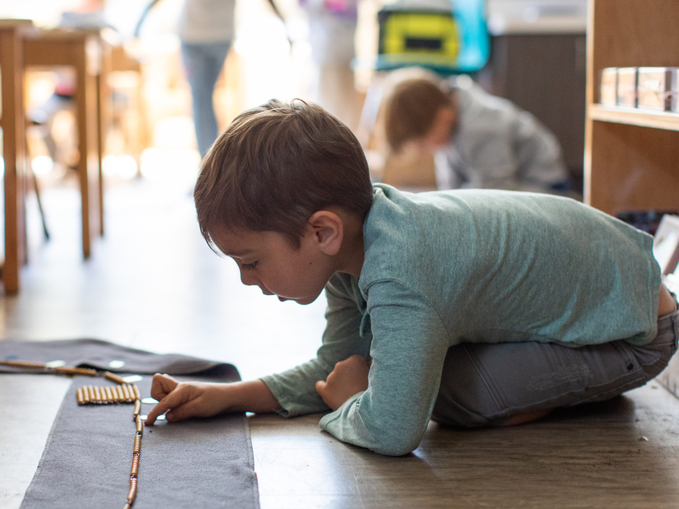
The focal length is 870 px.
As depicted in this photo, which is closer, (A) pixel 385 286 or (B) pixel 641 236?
(A) pixel 385 286

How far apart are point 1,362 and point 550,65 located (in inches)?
118

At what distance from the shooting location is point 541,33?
3845 millimetres

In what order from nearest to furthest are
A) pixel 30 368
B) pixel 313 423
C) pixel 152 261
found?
1. pixel 313 423
2. pixel 30 368
3. pixel 152 261

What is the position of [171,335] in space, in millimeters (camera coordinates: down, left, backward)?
(164, 341, -1762)

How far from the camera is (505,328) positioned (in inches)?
47.4

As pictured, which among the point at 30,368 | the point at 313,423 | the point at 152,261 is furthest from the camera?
the point at 152,261

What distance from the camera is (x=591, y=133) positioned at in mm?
1865

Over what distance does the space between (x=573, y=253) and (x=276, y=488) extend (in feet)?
1.64

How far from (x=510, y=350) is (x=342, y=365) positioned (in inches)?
9.7

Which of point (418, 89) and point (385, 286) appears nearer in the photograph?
point (385, 286)

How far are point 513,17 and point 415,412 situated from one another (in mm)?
3548

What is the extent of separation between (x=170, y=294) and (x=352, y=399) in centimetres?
105

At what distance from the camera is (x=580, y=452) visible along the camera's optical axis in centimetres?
116

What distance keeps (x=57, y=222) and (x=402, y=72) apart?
1.46 metres

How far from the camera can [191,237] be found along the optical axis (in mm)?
3046

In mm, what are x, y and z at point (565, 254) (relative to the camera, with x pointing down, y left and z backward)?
(0, -303, -1172)

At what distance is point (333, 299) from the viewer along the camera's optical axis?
52.2 inches

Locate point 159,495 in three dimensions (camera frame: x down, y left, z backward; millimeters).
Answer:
(280, 209, -1002)

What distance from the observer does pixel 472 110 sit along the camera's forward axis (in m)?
3.15

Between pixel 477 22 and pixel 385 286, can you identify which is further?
pixel 477 22

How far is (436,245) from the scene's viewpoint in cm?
109

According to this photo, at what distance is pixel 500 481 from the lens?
3.48 ft
